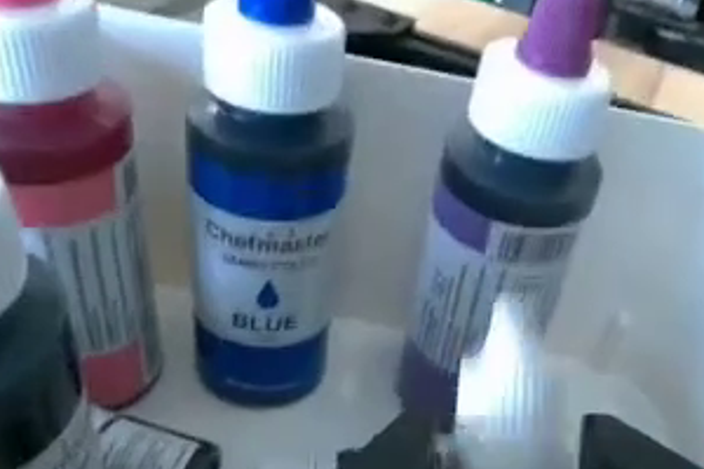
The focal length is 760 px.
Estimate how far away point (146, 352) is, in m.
0.176
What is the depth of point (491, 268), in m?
0.153
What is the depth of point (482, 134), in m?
0.143
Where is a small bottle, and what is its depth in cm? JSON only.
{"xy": [268, 125], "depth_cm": 14.1}
